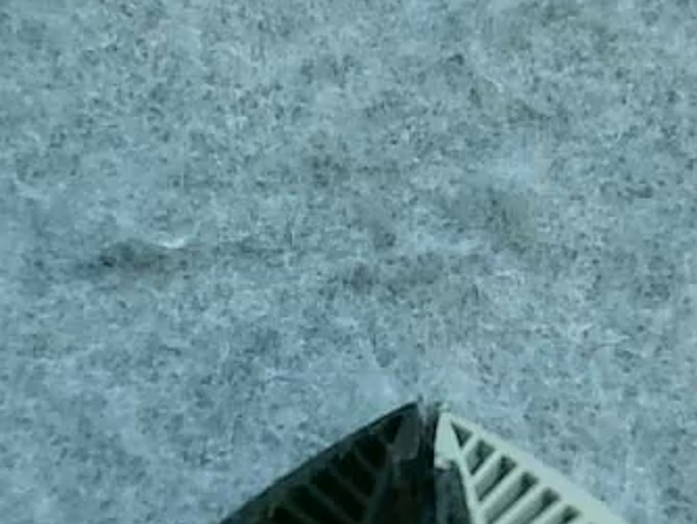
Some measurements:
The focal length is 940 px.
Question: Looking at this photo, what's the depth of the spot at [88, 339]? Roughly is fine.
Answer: About 0.14 meters

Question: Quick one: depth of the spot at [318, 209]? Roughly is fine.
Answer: About 0.14 meters

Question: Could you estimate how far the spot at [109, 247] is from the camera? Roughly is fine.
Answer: About 0.14 meters

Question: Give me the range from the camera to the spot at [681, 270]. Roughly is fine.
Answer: About 0.13 meters

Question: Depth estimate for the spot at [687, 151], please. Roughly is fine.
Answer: About 0.13 meters

